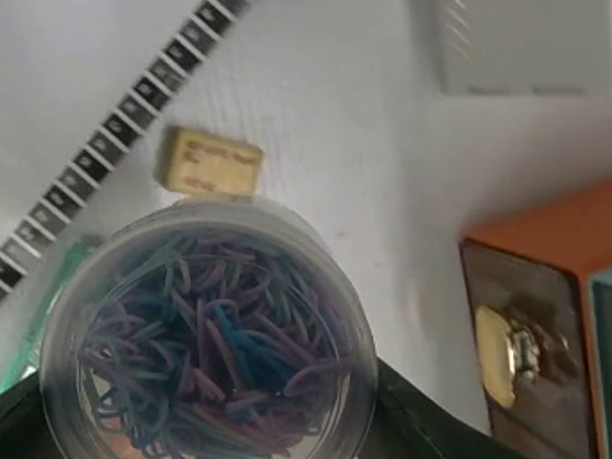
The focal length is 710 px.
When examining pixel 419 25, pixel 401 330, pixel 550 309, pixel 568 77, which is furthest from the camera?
pixel 401 330

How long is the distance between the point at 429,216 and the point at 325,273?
186 millimetres

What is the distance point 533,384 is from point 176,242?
20.4 cm

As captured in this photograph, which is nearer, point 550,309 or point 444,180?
point 550,309

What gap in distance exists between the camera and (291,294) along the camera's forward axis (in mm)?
124

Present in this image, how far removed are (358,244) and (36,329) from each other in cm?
13.0

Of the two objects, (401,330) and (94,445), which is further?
(401,330)

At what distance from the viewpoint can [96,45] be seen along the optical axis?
22.7cm

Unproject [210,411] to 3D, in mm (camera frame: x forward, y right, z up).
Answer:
(123, -17, -32)

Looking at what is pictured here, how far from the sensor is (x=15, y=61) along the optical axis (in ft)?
0.759

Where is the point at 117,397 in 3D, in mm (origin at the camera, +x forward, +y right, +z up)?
(122, -33, -30)

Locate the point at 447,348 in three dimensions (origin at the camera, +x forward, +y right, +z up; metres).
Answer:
(0.319, 0.063, -0.053)

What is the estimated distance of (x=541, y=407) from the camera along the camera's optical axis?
282mm

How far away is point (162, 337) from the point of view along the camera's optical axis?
0.122 metres

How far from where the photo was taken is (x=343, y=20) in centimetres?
27.4

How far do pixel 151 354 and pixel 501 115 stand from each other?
0.737 ft

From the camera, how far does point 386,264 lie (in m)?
0.300

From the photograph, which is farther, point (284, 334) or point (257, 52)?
point (257, 52)

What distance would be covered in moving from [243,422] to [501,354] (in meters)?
0.178

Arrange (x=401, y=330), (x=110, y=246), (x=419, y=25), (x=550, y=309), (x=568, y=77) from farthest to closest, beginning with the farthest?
1. (x=401, y=330)
2. (x=419, y=25)
3. (x=550, y=309)
4. (x=568, y=77)
5. (x=110, y=246)

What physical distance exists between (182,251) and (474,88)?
187 mm

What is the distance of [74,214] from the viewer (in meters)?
0.231

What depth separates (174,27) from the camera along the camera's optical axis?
227 mm
